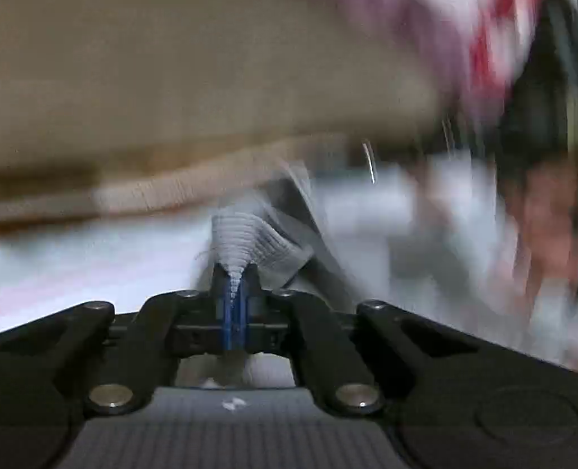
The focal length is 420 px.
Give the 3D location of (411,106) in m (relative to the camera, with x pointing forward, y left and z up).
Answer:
(0.499, -0.159, 0.156)

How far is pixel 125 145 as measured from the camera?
25.6cm

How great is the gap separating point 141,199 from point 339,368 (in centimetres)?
22.9

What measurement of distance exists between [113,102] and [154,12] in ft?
0.200

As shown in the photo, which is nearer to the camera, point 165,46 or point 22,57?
point 22,57

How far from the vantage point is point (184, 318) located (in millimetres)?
99

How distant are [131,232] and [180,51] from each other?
0.116 m

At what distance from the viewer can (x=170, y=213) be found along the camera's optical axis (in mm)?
277

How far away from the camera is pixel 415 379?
0.069 meters

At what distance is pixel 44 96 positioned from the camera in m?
0.188

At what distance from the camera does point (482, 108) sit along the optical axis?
1.753 feet

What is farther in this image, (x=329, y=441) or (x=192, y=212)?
(x=192, y=212)

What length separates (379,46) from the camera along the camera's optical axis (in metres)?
0.295

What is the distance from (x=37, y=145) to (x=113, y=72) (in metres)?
0.063

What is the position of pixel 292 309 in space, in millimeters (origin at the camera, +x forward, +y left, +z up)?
(104, -1, -19)

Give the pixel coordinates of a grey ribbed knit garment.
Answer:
[248, 233]

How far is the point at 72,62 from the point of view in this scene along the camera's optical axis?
184 mm
